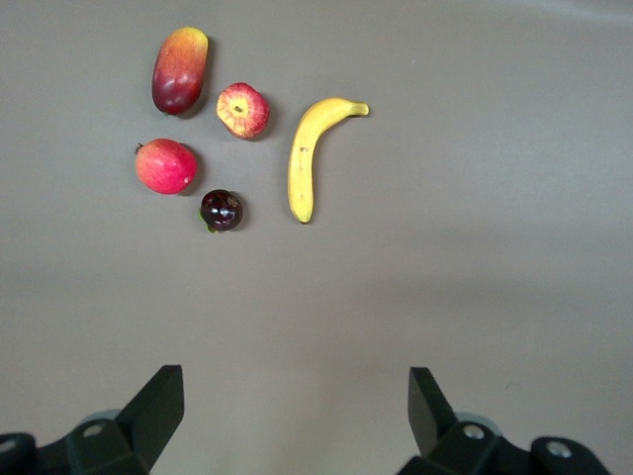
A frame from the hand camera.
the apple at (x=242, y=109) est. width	7.1 cm
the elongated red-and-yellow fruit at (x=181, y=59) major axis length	11.6 cm
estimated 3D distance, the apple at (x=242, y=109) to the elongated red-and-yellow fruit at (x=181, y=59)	10.8 cm
